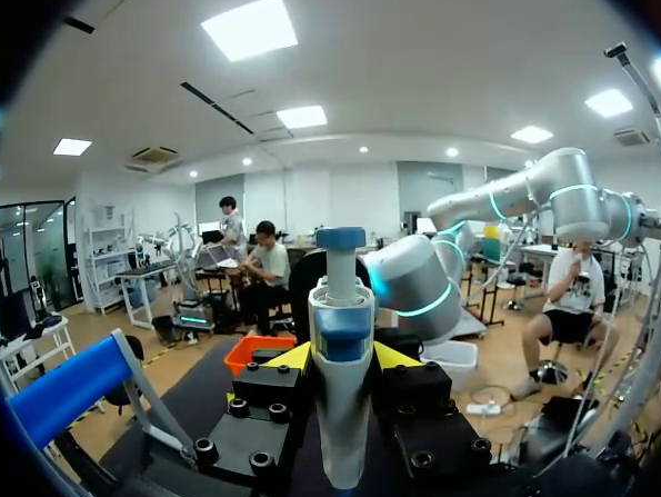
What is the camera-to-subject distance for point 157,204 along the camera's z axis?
4.418 metres

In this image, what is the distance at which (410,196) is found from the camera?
5160 millimetres

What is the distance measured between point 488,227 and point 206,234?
649.5 centimetres

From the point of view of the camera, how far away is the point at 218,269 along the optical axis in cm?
234.3

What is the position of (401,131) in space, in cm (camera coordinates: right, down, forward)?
(117.0, -196.7, 348.6)

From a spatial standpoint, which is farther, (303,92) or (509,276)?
(509,276)

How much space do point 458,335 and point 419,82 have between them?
2622 millimetres

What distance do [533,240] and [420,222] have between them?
2525 mm

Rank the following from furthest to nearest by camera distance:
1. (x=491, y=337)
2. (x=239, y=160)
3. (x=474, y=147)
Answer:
(x=239, y=160) > (x=474, y=147) > (x=491, y=337)

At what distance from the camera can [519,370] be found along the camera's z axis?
4.101 ft

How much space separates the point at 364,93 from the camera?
2305mm

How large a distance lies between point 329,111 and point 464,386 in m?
3.313

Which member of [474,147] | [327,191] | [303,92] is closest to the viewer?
[303,92]

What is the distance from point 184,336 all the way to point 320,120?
3.226 metres

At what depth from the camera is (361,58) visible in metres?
1.591

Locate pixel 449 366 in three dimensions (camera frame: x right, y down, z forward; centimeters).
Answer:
(74.7, 74.4, 122.1)

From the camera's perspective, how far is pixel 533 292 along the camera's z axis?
107.60 inches

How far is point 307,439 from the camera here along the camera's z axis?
1.154 ft

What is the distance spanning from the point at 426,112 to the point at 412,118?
0.905 feet

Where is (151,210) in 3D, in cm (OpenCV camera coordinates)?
(-411.7, -89.8, 423.3)

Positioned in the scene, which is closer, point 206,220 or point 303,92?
point 303,92

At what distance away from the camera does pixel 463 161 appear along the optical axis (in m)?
4.752

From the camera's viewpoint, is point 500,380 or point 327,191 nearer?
point 500,380
